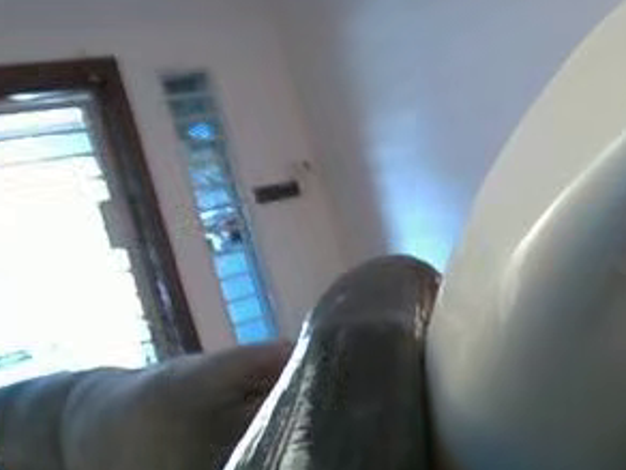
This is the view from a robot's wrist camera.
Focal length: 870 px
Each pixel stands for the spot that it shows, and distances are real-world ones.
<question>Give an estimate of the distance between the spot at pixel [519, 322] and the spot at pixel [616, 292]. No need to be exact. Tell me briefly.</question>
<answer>About 7 mm.</answer>
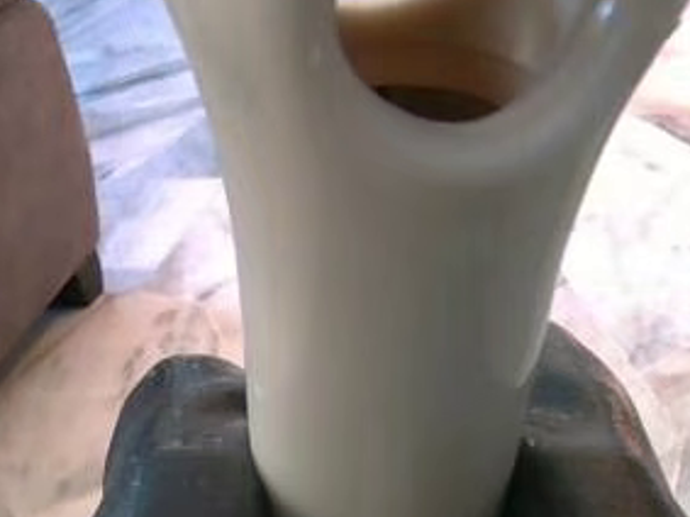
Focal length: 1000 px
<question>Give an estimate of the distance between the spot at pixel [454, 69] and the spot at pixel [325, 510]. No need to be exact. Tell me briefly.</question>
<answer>About 32 mm.</answer>
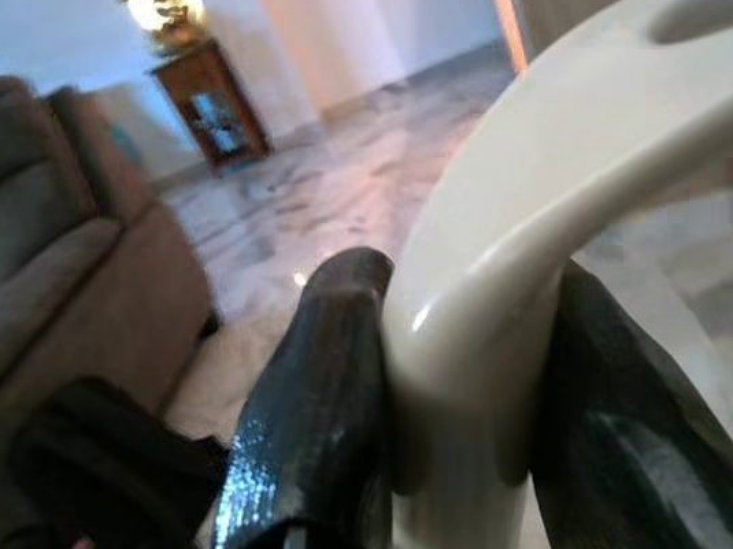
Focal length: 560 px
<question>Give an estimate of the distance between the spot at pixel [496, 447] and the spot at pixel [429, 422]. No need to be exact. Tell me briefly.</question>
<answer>About 10 mm.</answer>
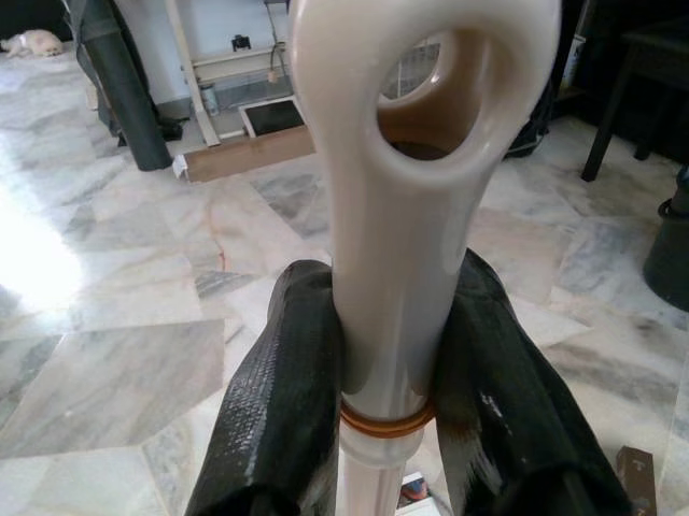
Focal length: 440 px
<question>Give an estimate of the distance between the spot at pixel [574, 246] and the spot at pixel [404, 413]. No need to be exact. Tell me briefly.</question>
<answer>About 1289 mm.</answer>
